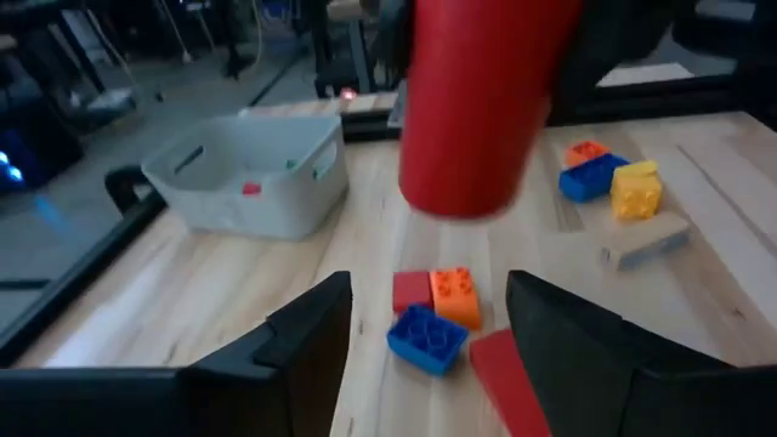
Q1. Using a camera frame where z increases straight out from the lens, is the z value of the blue block at [425, 338] larger than that of the red cylinder at [489, 43]?
A1. yes

Q2. Suppose someone stood far beyond both objects, looking straight back toward the camera. Which would be farther from them, the red cylinder at [489, 43] or the blue block at [425, 338]?
A2. the red cylinder

Q3. A curtain is raised over the photo from its bottom edge. Which of the red cylinder at [489, 43] or the orange brick at [454, 295] gets covered first?
A3. the orange brick

